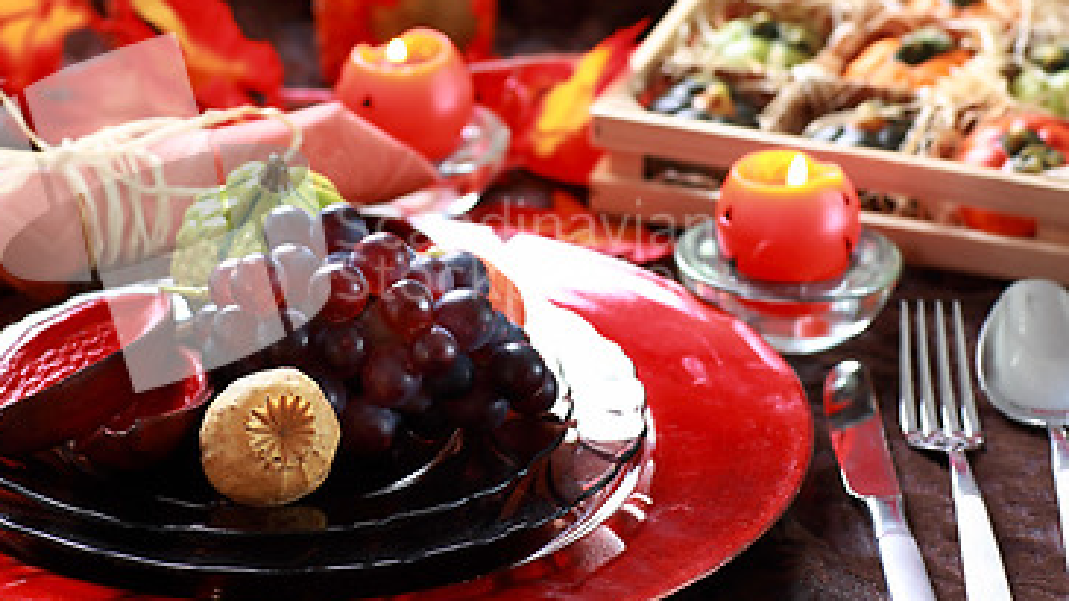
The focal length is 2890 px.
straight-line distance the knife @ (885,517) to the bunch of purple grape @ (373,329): 6.8in
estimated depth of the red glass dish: 32.6in
